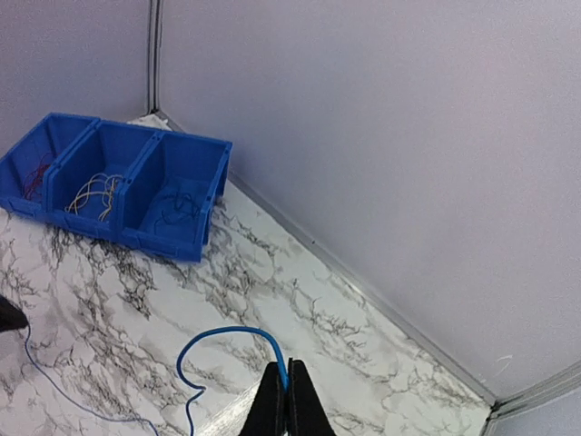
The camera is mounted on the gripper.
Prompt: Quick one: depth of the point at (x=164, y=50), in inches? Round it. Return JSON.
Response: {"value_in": 29}

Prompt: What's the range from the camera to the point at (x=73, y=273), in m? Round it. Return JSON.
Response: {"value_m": 0.45}

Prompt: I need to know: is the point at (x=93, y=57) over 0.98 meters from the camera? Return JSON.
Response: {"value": false}

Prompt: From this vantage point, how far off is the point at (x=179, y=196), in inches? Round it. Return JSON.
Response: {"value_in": 25}

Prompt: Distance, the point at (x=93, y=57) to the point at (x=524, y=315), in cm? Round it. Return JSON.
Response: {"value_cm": 107}

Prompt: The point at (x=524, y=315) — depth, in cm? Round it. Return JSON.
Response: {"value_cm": 37}

